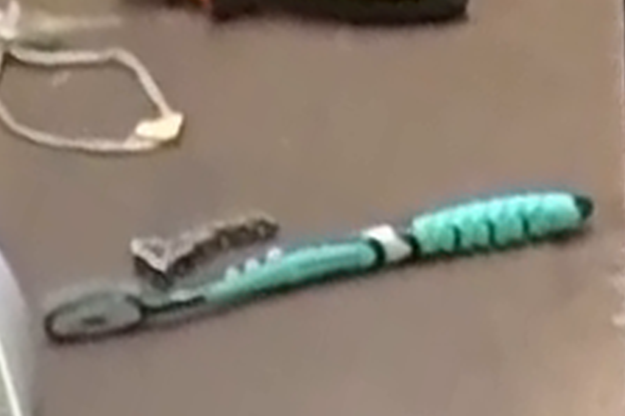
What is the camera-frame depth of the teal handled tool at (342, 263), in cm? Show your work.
Edges: (44, 322), (591, 204)
Real size parallel to the image plane ≈ 19.1 cm
Size in the image = √((591 - 44)² + (322 - 204)²) = 560 px
Focal length ≈ 1740 px
Depth = focal length × real size / size in the image = 1740 × 19.1 / 560 = 59.3 cm
